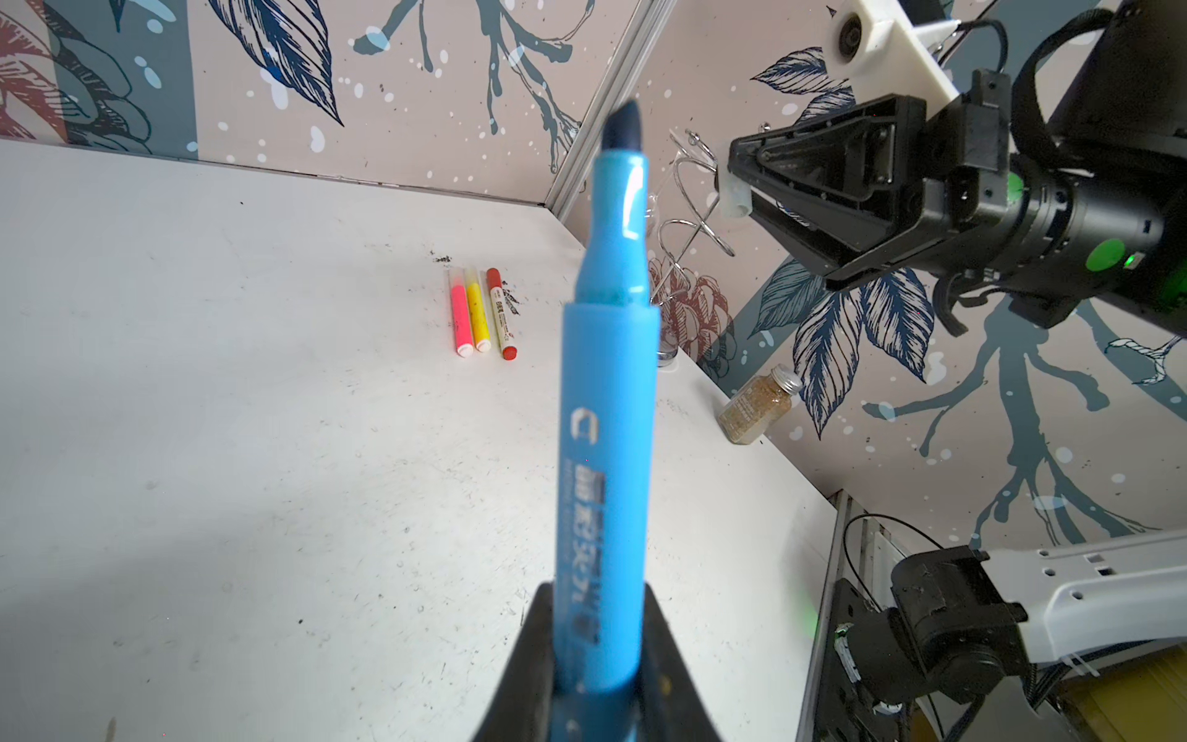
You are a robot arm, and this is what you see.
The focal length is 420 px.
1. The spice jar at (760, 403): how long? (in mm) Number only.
119
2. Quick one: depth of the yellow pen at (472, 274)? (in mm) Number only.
514
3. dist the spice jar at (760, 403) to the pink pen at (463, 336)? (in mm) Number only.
392
